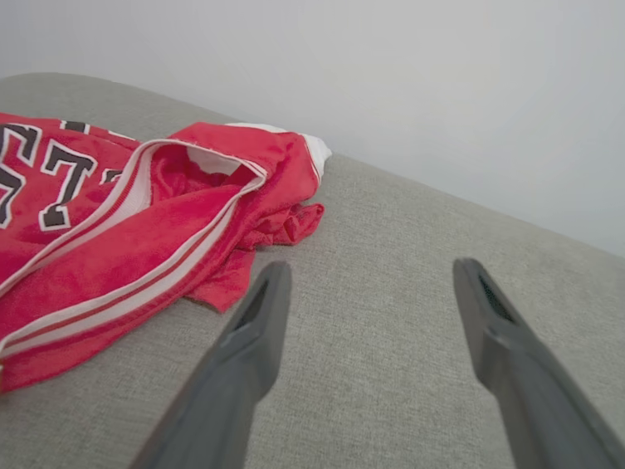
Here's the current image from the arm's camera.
Query: What's the depth to point (304,207)?
Options: 12 cm | 30 cm | 8 cm | 19 cm
Result: 30 cm
Query: Estimate how far from the lens point (417,455) is.
Options: 20 cm | 35 cm
Result: 20 cm
Query: camera distance: point (70,442) less than point (407,345)?
Options: No | Yes
Result: Yes
Query: Point (124,334) and point (295,61): which of them is farther from the lens?
Options: point (124,334) | point (295,61)
Result: point (295,61)
Query: camera to point (581,32) distance pls
Options: 23 cm | 12 cm | 6 cm | 44 cm
Result: 44 cm
Query: Find the real distance, not the image one, between point (417,455) and point (304,207).
Options: 17 cm | 55 cm | 31 cm | 10 cm
Result: 17 cm
